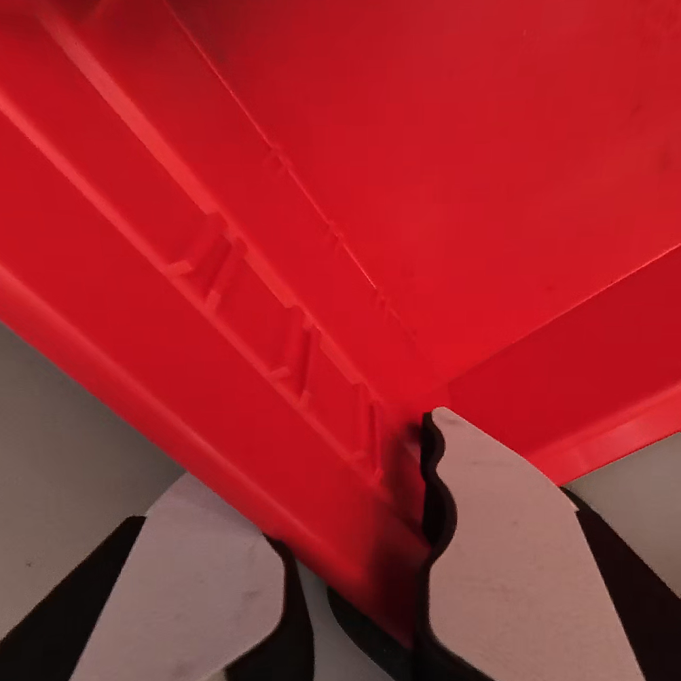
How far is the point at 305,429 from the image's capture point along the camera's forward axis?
3.98 inches

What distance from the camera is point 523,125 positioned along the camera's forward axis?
0.501 ft

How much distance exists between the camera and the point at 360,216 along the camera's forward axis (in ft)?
0.535

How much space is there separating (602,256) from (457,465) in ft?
0.325

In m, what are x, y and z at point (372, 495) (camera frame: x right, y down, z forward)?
(0.007, 0.033, 0.109)

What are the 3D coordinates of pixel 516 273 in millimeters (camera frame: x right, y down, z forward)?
(54, -18, 171)

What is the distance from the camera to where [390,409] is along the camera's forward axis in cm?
13.8

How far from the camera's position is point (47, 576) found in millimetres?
244

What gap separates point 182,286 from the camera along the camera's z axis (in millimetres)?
92

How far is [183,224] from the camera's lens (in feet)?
0.332

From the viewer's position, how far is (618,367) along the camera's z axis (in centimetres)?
15.4

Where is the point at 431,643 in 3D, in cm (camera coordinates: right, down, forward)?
(1.2, 4.0, 6.4)

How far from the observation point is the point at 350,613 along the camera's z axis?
225 mm
